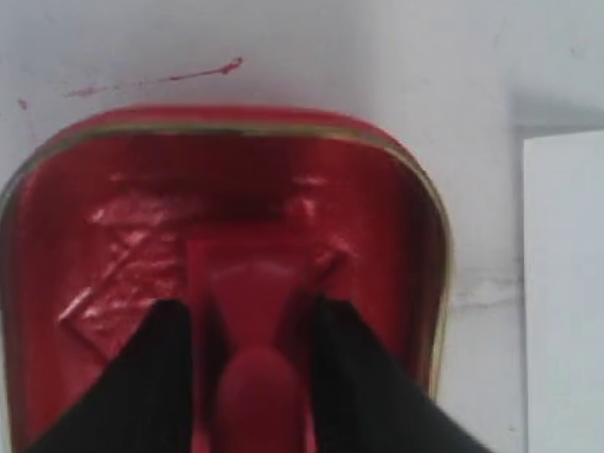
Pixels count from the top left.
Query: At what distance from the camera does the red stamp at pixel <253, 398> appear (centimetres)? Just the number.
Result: 10.1
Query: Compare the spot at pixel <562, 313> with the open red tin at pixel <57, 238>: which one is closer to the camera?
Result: open red tin at pixel <57, 238>
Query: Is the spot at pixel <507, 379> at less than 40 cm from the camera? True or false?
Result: true
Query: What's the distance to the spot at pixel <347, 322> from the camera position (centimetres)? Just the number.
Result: 10.8
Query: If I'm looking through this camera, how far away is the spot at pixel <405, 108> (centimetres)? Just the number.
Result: 16.4
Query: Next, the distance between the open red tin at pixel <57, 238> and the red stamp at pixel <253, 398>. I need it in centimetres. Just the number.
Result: 5.1
